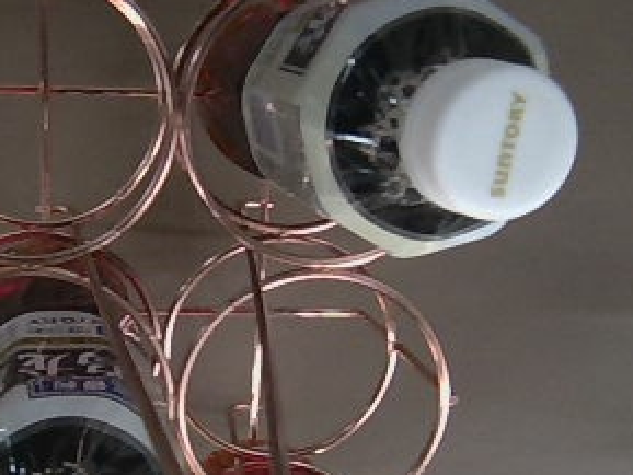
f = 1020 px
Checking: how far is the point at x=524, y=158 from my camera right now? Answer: 23.5 cm
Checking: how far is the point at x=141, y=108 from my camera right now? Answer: 45.7 cm
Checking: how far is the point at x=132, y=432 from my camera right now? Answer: 26.3 cm
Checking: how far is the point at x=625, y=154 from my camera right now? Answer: 48.5 cm
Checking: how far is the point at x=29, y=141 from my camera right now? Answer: 45.2 cm
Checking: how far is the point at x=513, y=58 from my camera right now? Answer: 25.9 cm
